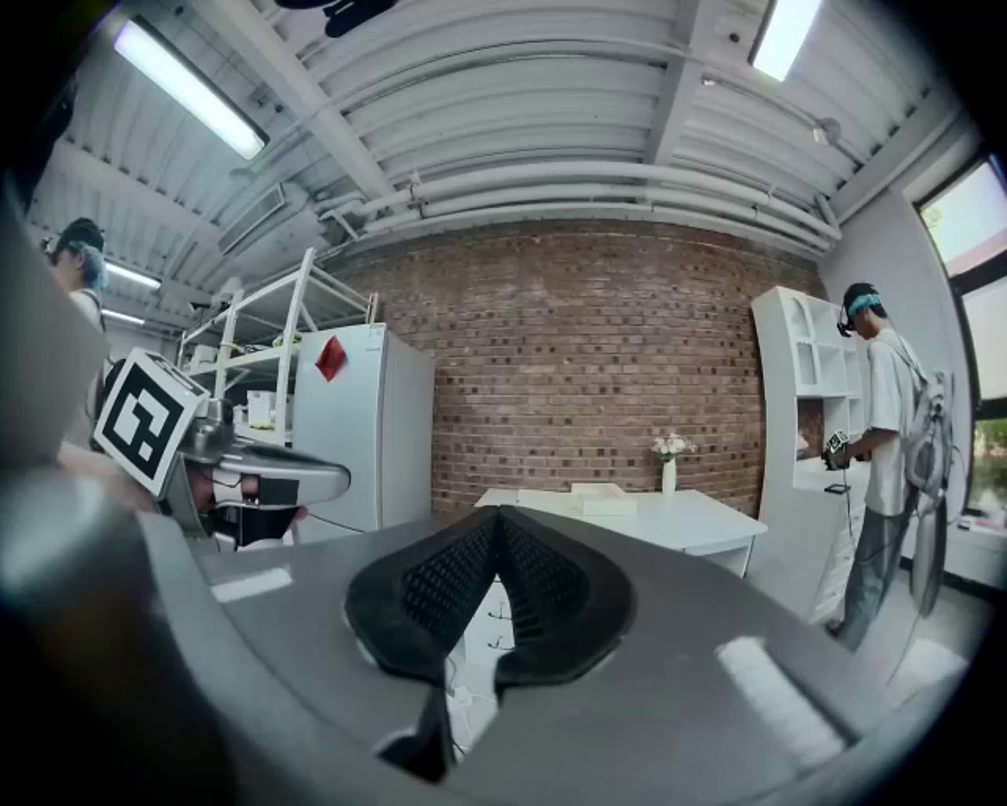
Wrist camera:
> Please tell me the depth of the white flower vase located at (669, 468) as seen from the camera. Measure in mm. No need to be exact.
The camera is 1092 mm from the white flower vase located at (669, 468).
